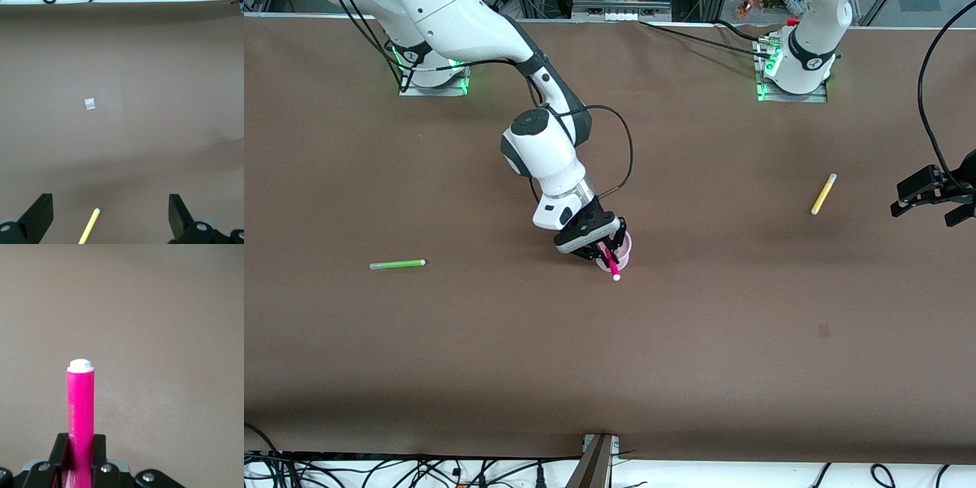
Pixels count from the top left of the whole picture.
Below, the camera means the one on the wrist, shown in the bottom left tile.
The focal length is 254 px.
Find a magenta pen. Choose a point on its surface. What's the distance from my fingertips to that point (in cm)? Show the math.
Where the fingertips would meet: at (83, 451), depth ≈ 16.4 cm
Magenta pen: at (81, 423), depth ≈ 13.9 cm
Ahead = object depth - fingertip depth = 13.9 - 16.4 = -2.5 cm
Right of the fingertips ≈ 0.1 cm
Down from the fingertips ≈ -2.4 cm
Distance = √(ahead² + right² + down²) = √((-2.5)² + 0.1² + (-2.4)²) = 3.5 cm
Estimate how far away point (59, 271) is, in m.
0.404
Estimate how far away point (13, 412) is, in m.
0.315
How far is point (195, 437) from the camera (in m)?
0.261
